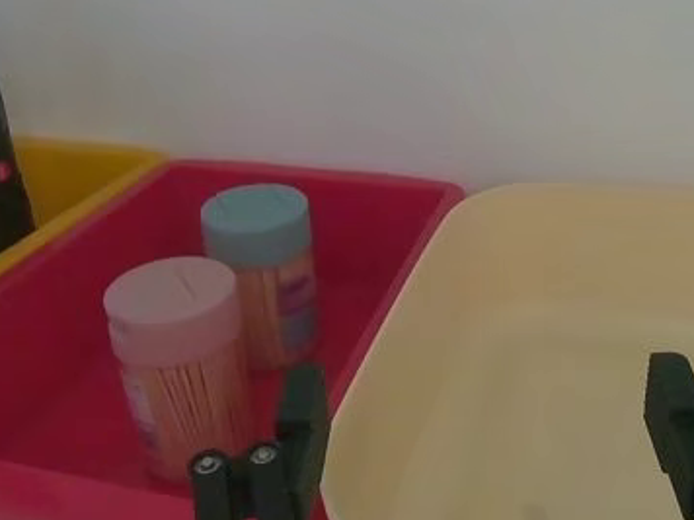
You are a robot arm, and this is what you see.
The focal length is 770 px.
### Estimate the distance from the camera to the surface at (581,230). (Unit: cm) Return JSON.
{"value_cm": 37.7}

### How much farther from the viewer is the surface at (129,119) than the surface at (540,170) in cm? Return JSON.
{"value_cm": 8.3}

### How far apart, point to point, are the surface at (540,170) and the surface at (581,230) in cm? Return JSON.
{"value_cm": 4.2}

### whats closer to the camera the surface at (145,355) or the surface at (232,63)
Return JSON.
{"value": "surface at (145,355)"}

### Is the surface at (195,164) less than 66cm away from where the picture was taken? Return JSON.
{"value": true}

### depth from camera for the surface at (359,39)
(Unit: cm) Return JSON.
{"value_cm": 40.0}

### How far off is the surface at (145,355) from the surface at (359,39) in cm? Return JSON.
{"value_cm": 20.1}

